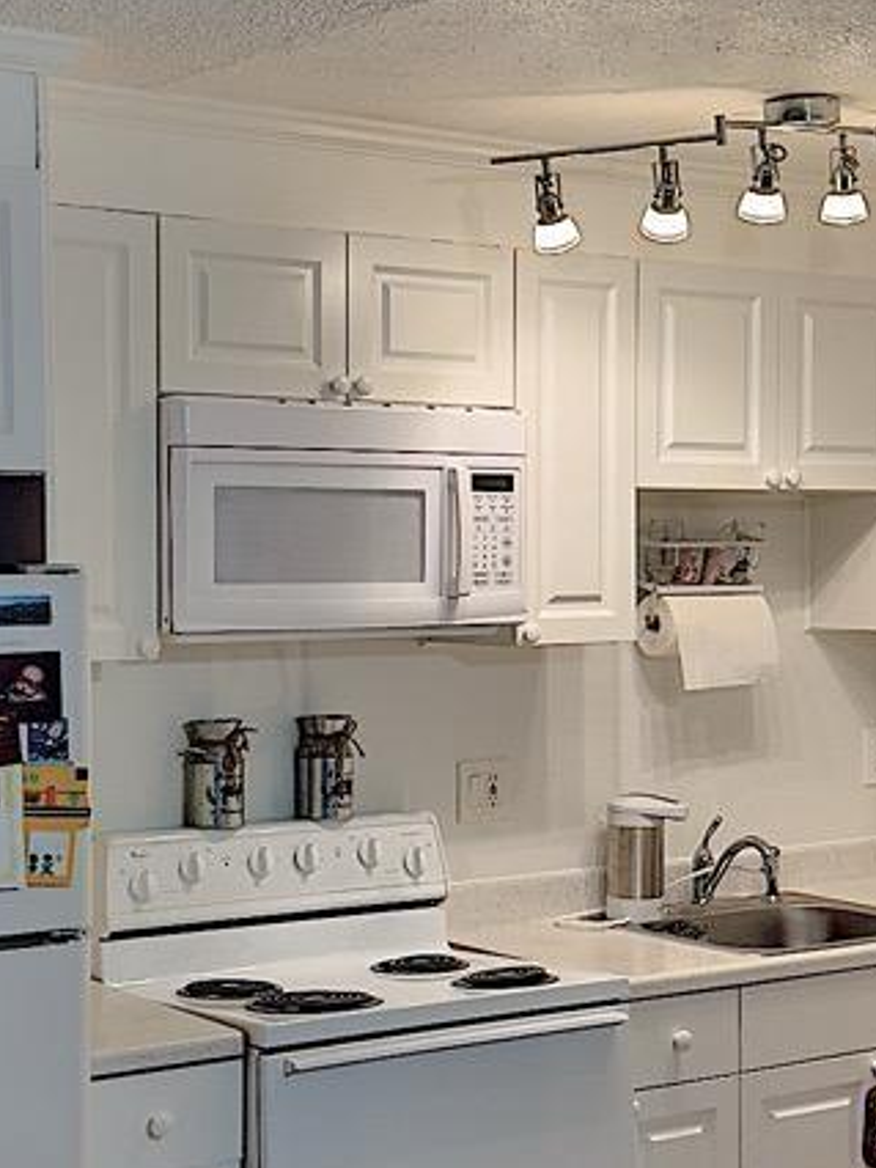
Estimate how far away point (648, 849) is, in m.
4.746
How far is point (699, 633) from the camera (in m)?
4.805
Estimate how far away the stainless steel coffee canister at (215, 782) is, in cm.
418.8
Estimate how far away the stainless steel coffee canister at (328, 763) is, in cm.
433.2
